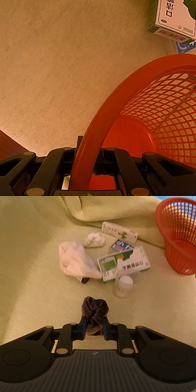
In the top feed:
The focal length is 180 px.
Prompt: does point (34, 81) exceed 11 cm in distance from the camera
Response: Yep.

